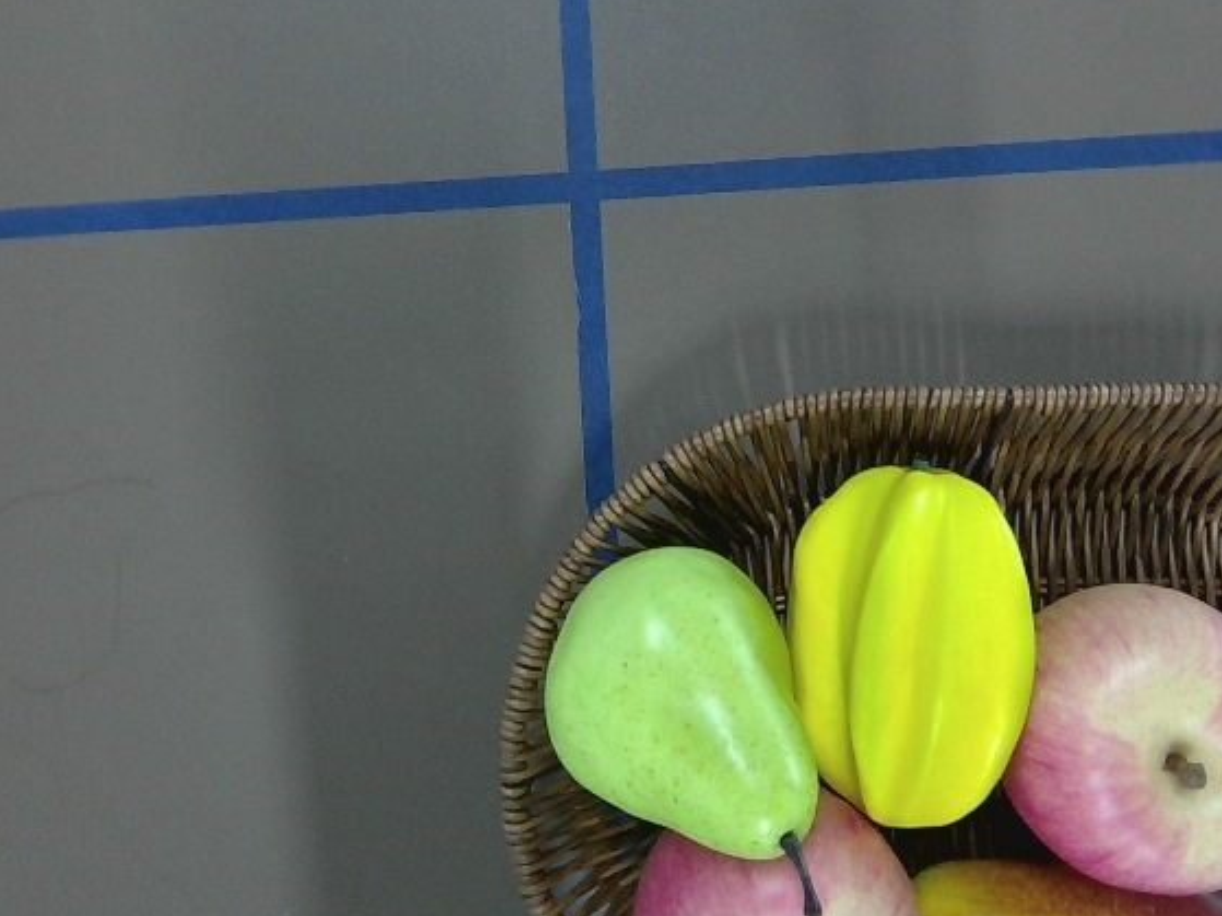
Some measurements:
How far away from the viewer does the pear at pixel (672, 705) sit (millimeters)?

264 millimeters

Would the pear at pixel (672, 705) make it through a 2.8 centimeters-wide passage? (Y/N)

N

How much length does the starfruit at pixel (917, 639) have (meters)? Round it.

0.10 meters

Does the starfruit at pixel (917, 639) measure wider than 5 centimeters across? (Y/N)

Y

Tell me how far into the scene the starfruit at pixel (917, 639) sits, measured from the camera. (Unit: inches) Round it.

11 inches

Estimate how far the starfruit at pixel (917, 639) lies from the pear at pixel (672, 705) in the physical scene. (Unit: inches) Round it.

3 inches

